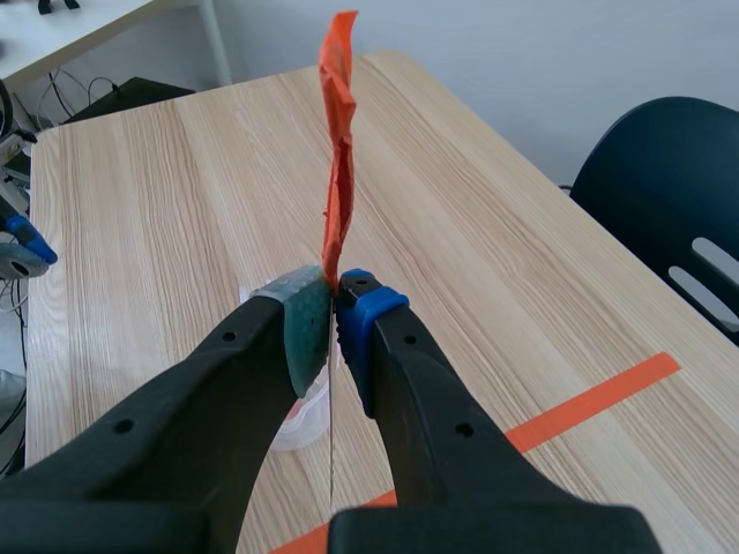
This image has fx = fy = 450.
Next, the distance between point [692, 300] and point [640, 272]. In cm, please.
19.0 centimeters
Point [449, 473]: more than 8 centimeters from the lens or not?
nope
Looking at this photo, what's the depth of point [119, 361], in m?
0.418 meters
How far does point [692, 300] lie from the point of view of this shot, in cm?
59.1 centimeters
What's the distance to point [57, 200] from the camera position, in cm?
56.7 centimeters
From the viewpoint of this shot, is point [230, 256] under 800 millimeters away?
yep
